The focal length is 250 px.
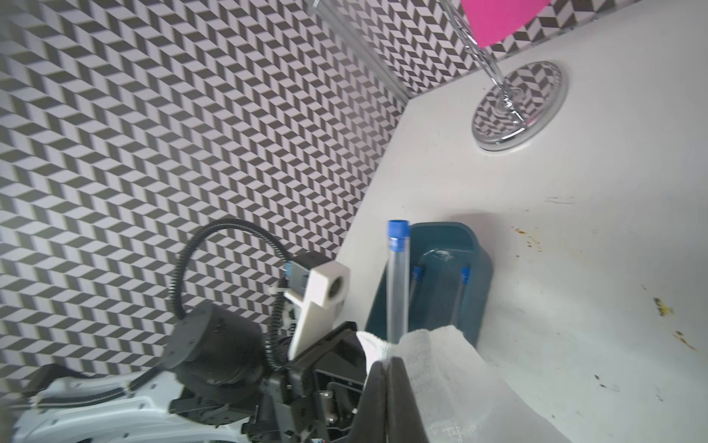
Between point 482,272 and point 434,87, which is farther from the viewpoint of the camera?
point 434,87

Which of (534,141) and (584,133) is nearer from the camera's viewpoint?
(584,133)

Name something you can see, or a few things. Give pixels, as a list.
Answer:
- teal tray [473,245]

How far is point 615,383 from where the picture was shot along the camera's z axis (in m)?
0.21

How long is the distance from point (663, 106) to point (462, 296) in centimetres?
29.5

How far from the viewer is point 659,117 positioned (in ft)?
0.87

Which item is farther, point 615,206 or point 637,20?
point 637,20

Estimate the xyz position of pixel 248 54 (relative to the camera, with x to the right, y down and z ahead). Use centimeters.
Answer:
(-27.3, -37.1, 55.3)

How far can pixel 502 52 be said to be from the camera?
504 mm

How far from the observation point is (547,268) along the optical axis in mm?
286

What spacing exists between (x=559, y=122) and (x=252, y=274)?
2.257ft

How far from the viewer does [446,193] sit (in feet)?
1.51

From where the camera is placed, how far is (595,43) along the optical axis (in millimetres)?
362

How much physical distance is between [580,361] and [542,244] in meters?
0.12

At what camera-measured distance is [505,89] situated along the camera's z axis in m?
0.39

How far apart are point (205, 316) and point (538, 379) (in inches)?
12.94

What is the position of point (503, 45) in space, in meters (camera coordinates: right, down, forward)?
(0.264, -0.345, 0.491)

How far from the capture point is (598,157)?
29.3 cm
